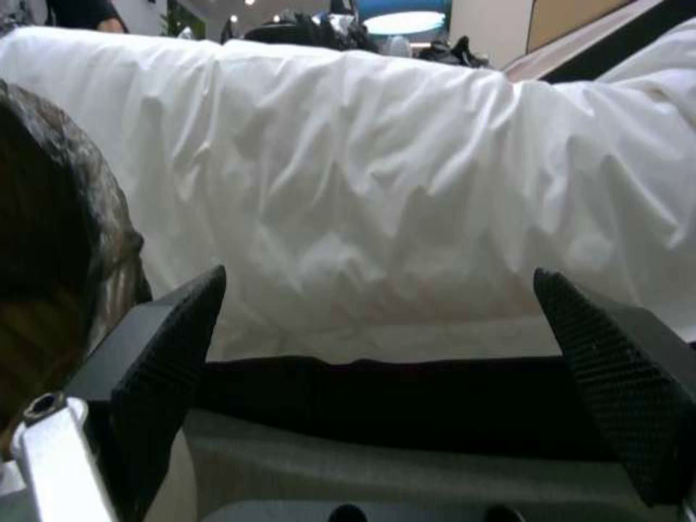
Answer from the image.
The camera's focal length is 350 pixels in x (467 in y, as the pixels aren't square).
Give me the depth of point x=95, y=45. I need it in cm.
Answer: 35.2 centimeters.
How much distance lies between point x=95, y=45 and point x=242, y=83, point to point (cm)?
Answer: 15.9 centimeters.
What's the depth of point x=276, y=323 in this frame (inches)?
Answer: 13.6 inches.
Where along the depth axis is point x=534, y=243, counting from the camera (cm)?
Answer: 27.8 centimeters.
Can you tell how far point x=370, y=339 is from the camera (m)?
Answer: 0.326 meters.
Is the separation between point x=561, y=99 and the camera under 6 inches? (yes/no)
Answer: No.
